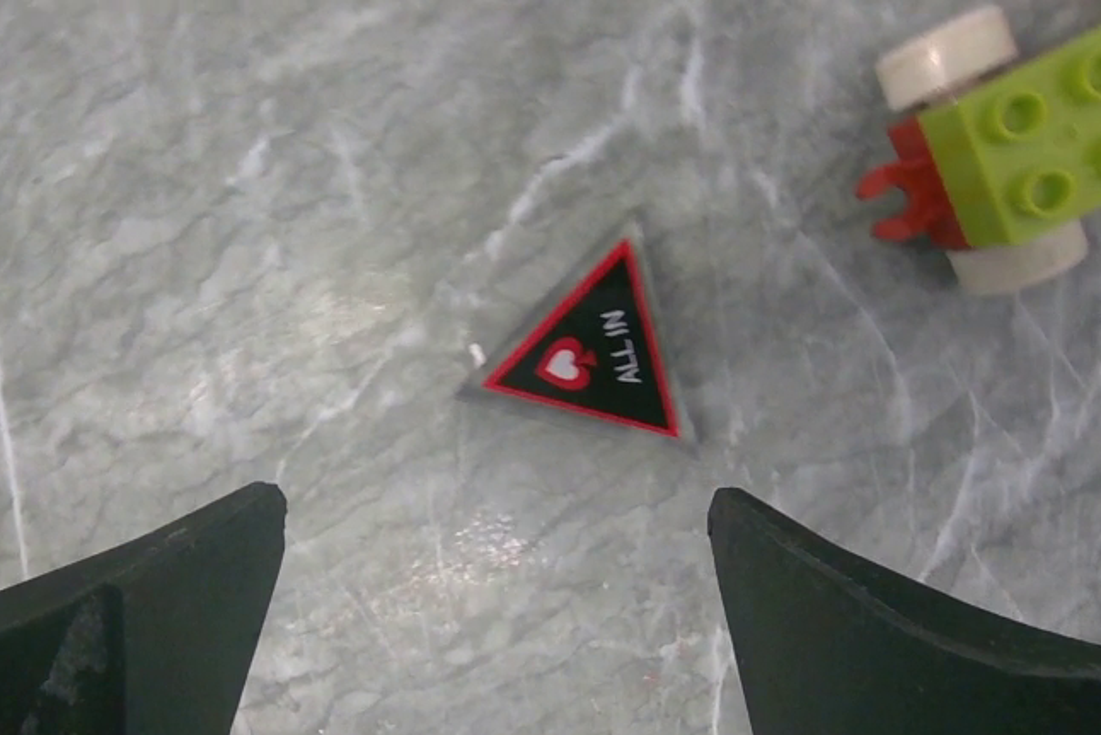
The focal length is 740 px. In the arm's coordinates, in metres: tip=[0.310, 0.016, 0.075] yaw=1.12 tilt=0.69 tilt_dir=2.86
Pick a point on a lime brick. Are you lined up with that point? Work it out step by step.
Lime brick: at (1047, 144)
Going straight down, the gripper lands at: (534, 425)
Error right in the picture ~ 0.106 m
Error up in the picture ~ 0.069 m
Picture right, in the arm's axes = (cos(yaw), sin(yaw)) = (cos(1.12), sin(1.12)) = (0.436, 0.900)
Picture up, in the arm's axes = (-sin(yaw), cos(yaw)) = (-0.900, 0.436)
Move = error right * picture right + error up * picture up = 0.106 * (0.436, 0.900) + 0.069 * (-0.900, 0.436) = (-0.016, 0.125) m
Target = tip + move = (0.310, 0.016) + (-0.016, 0.125) = (0.294, 0.141) m
Length of the move = sqrt((-0.016)**2 + 0.125**2) = 0.126 m
Lined up (within 0.02 m)? 0.126 >= 0.02, so no
